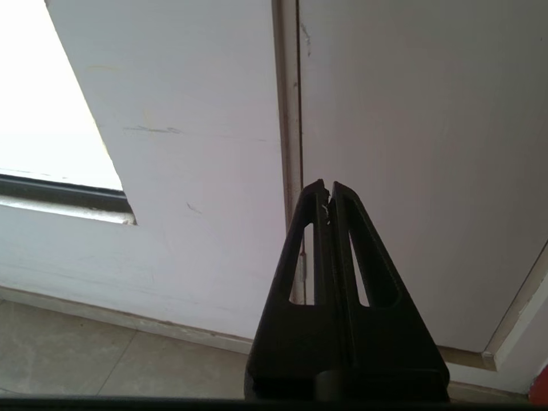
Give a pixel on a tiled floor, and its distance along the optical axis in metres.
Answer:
[43,353], 1.296 metres

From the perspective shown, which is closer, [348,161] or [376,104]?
[376,104]

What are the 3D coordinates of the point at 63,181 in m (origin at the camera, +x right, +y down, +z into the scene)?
(-0.565, -0.064, 1.039)

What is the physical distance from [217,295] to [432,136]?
0.73 meters

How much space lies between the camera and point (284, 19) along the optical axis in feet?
1.89

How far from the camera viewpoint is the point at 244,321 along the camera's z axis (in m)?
1.13

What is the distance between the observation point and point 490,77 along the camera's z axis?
0.54m

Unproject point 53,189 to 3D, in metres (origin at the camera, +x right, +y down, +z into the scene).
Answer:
(-0.593, -0.042, 1.043)

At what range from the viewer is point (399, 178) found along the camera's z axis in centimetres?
69.6

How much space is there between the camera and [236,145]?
71.6cm

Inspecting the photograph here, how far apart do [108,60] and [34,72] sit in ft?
0.89

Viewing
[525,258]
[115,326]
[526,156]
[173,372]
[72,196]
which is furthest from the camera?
[115,326]

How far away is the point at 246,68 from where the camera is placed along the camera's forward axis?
610mm

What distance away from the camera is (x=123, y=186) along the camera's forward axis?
874 millimetres

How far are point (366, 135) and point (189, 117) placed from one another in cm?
32.6

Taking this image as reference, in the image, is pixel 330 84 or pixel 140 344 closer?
pixel 330 84

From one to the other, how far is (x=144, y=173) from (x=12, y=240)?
0.66 metres

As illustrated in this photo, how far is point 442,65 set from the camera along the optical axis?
54.8cm
